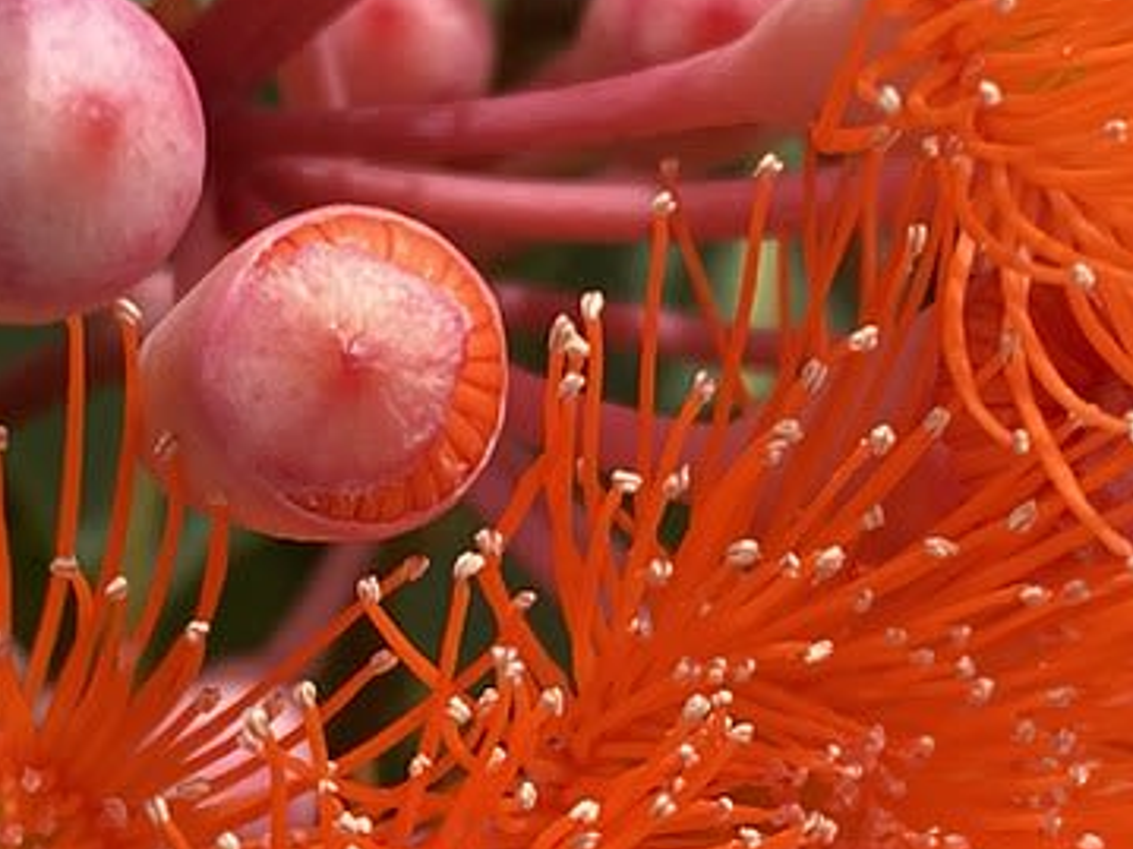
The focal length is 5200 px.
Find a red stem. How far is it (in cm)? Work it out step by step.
Pixel: (519, 115)
Opposite edges: (228, 140), (746, 96)
Size in pixels = √((746 − 228)² + (140 − 96)²) = 520 px
Actual size ≈ 2.0 cm
Depth = focal length × actual size / size in pixels = 5200 × 2.0 / 520 = 20.0 cm
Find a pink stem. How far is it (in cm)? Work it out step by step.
Pixel: (531, 200)
Opposite edges: (247, 178), (790, 213)
Size in pixels = √((790 − 247)² + (213 − 178)²) = 544 px
Actual size ≈ 2.0 cm
Depth = focal length × actual size / size in pixels = 5200 × 2.0 / 544 = 19.1 cm
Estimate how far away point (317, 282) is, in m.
0.176
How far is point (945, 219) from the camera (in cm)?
18.7
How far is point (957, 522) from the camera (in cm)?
19.0
